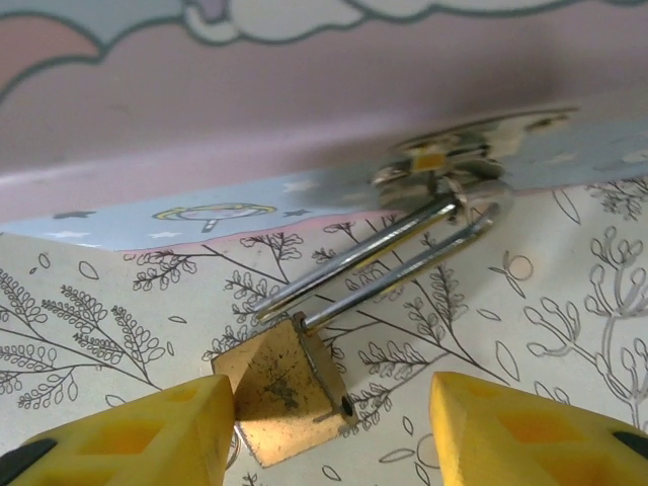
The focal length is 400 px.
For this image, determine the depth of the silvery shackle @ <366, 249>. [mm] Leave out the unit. 96
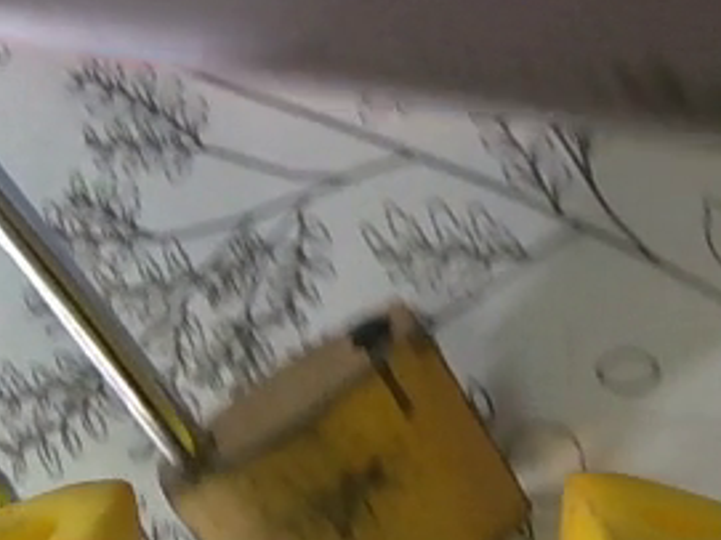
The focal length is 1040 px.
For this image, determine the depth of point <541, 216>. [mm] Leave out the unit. 116
